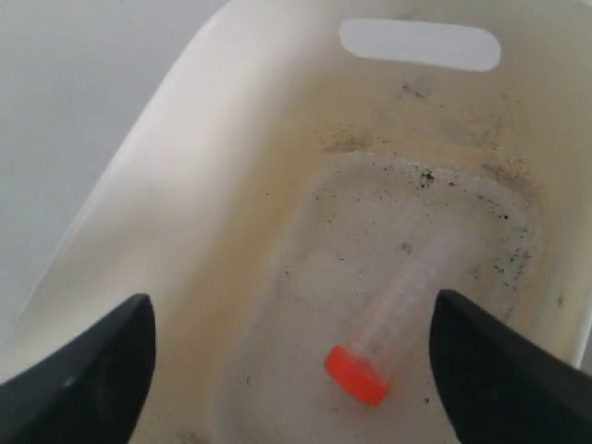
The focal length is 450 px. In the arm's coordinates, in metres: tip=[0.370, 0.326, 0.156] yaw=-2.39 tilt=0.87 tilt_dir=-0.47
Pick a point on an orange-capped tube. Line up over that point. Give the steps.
Orange-capped tube: at (388, 324)
Where the gripper would land: (393, 375)
Error right in the image ≈ 0.000 m
Error up in the image ≈ 0.028 m
Image right, in the arm's axes = (cos(yaw), sin(yaw)) = (cos(-2.39), sin(-2.39)) = (-0.731, -0.683)
Image up, in the arm's axes = (-sin(yaw), cos(yaw)) = (0.683, -0.731)
Move = error right × image right + error up × image up = 0.000 × (-0.731, -0.683) + 0.028 × (0.683, -0.731) = (0.019, -0.020) m
New position = tip + move = (0.370, 0.326) + (0.019, -0.020) = (0.389, 0.306) m
Distance to move = √(0.019² + (-0.020)²) = 0.028 m
Lined up before moving (within 0.02 m)? 0.028 ≥ 0.02, so no
